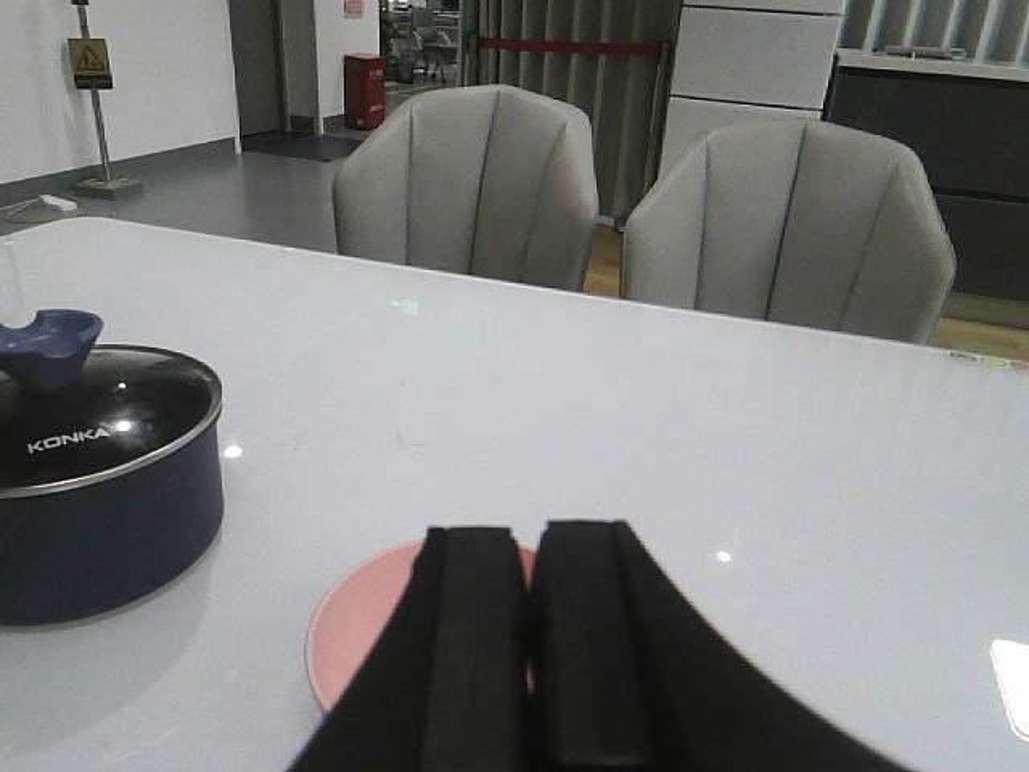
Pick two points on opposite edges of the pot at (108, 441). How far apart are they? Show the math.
True span ≈ 15.4 cm
Opposite edges: (111, 346), (111, 608)
Apparent span = 608 − 346 = 262 px
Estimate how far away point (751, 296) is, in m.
1.35
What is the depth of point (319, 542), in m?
0.49
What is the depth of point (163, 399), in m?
0.45
